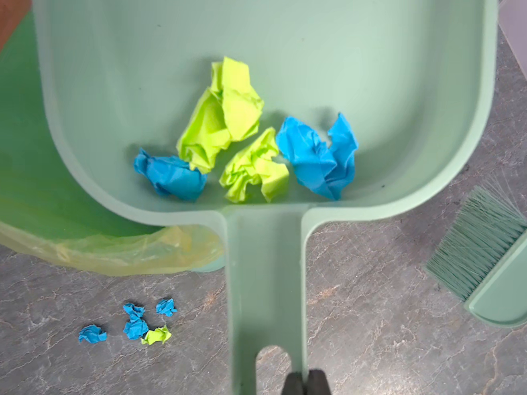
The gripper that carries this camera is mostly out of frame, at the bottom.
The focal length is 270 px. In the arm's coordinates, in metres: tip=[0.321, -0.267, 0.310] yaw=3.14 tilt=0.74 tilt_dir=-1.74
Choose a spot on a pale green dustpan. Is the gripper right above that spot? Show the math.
Pale green dustpan: at (326, 81)
Where the gripper would land: (297, 391)
Error right in the image ~ 0.014 m
Error up in the image ~ 0.120 m
Image right, in the arm's axes = (cos(yaw), sin(yaw)) = (cos(3.14), sin(3.14)) = (-1.000, 0.002)
Image up, in the arm's axes = (-sin(yaw), cos(yaw)) = (-0.002, -1.000)
Move = error right * image right + error up * image up = 0.014 * (-1.000, 0.002) + 0.120 * (-0.002, -1.000) = (-0.014, -0.120) m
Target = tip + move = (0.321, -0.267) + (-0.014, -0.120) = (0.307, -0.387) m
Length of the move = sqrt((-0.014)**2 + (-0.120)**2) = 0.121 m
Lined up (within 0.02 m)? 0.121 >= 0.02, so no
